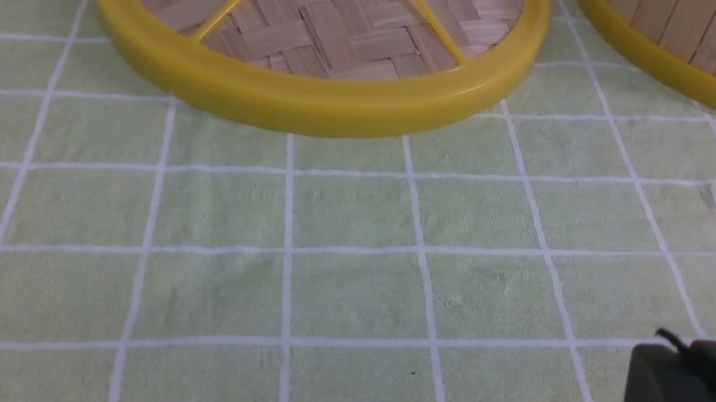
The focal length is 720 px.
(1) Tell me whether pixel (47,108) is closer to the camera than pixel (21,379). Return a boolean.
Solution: False
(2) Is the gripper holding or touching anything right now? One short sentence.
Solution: No, the gripper doesn't appear to be holding anything in view.
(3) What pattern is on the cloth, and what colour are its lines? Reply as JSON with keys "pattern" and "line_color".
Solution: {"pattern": "grid", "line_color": "white"}
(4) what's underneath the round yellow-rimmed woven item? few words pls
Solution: a green checked cloth
